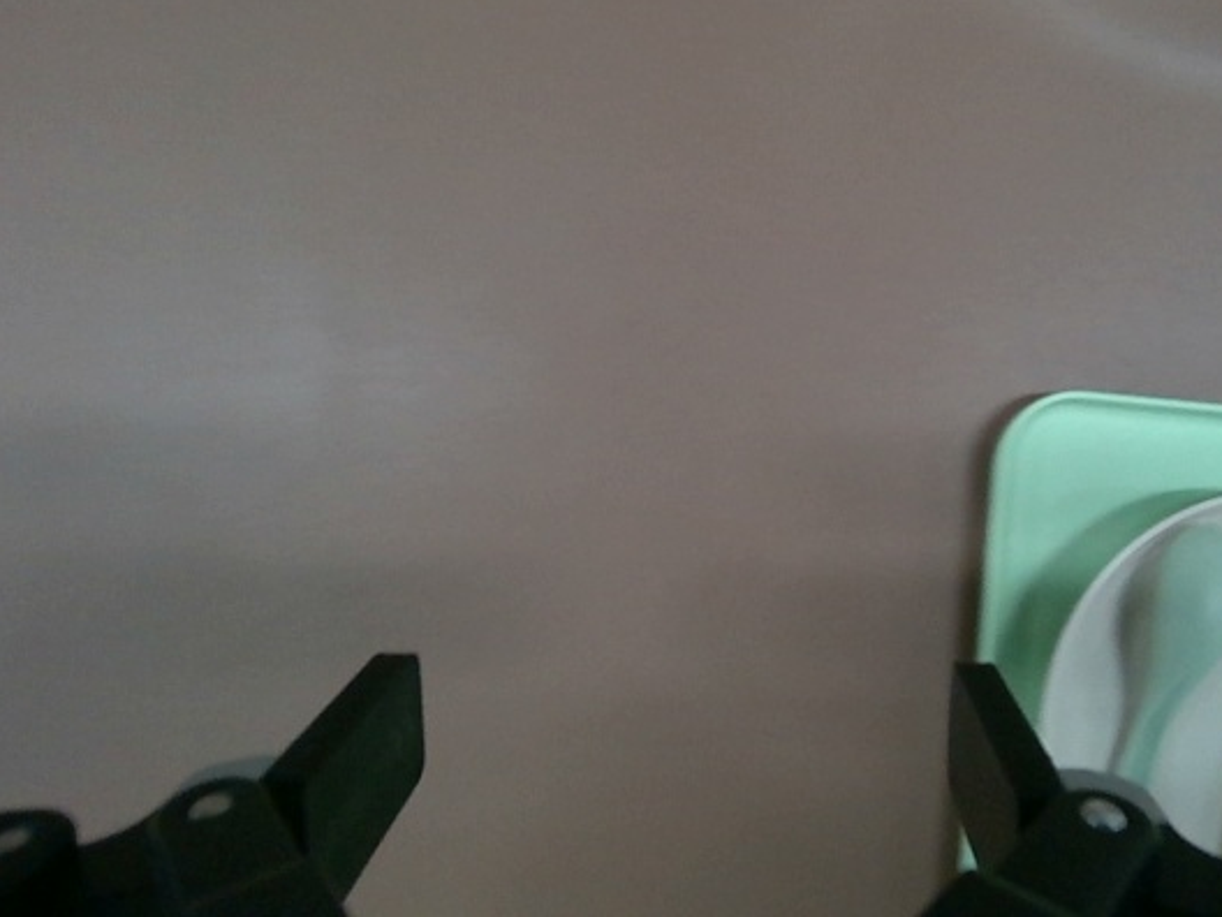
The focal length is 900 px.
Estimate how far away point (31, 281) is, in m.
0.362
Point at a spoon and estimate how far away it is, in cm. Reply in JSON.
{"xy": [1186, 603], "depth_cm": 37.2}
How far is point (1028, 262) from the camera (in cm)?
39.1
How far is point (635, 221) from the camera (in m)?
0.381
